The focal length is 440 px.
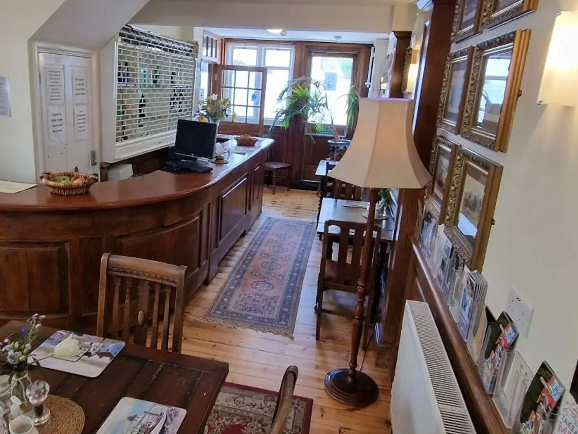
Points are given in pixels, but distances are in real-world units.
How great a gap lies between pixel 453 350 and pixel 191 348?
5.69 ft

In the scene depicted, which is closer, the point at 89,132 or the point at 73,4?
the point at 73,4

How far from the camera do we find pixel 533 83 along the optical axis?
1333mm

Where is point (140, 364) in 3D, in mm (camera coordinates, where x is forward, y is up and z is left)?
(1536, -524, 535)

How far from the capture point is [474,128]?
1.74 meters

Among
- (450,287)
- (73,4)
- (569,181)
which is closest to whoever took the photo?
(569,181)

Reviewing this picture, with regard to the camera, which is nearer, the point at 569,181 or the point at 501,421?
the point at 569,181

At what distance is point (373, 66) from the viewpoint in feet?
22.5

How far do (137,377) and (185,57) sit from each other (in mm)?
5699

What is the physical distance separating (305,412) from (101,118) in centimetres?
374

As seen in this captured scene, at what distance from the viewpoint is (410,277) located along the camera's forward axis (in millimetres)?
2631

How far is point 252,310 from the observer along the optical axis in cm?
342

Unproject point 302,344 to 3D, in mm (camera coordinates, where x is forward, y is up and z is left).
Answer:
(3070, -875, -77)

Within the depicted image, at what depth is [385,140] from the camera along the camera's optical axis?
81.2 inches

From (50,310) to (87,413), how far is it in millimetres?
1529

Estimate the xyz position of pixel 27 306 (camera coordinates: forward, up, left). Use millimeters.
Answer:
(2548, -542, 1594)

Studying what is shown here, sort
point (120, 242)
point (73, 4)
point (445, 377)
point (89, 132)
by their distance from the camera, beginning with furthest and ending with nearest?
point (89, 132), point (73, 4), point (120, 242), point (445, 377)

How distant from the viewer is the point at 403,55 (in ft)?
13.0

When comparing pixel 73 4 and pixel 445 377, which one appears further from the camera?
pixel 73 4

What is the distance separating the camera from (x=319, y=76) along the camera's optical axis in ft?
24.7

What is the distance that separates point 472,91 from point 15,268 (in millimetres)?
2573

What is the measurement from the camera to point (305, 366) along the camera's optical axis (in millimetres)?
2848

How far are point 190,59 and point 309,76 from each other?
6.91 ft
